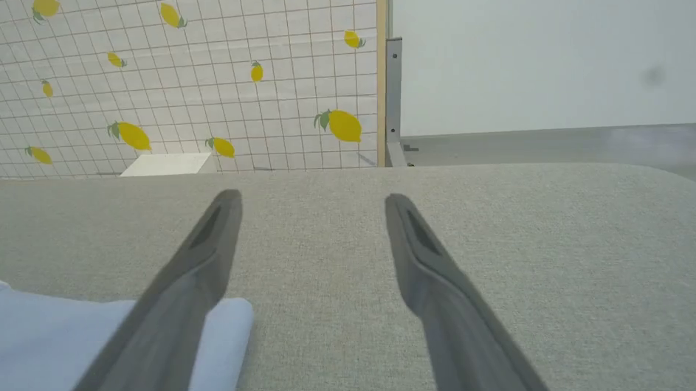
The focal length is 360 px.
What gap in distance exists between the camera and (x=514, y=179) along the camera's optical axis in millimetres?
411

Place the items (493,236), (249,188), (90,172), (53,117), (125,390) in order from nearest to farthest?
(125,390) < (493,236) < (249,188) < (53,117) < (90,172)

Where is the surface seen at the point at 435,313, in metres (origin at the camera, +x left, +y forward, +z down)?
(-0.018, 0.082, 0.025)

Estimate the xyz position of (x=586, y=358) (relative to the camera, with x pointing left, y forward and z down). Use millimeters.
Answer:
(-139, 236, 95)

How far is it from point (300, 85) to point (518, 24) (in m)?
0.58

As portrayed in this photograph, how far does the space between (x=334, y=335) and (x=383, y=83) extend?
2.343ft

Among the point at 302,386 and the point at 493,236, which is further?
the point at 493,236

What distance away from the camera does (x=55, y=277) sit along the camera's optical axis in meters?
0.29

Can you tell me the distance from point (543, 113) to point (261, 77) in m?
0.80

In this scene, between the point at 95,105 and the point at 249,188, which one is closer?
the point at 249,188

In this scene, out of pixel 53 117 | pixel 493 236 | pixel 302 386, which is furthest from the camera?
pixel 53 117

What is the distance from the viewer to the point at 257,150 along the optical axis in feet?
3.16

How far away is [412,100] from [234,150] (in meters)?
0.53

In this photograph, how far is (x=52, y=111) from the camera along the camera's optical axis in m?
0.91

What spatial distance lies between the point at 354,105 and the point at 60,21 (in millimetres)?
751

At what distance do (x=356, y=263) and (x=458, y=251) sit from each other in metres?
0.08

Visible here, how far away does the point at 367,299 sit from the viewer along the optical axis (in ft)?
0.89

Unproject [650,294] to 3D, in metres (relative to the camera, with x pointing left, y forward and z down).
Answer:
(-0.208, 0.278, 0.068)

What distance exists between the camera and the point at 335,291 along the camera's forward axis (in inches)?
10.86

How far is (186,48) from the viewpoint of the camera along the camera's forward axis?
31.91 inches

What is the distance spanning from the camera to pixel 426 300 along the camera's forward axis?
0.09 m

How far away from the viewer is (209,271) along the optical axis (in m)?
0.08

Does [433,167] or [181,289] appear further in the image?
[433,167]
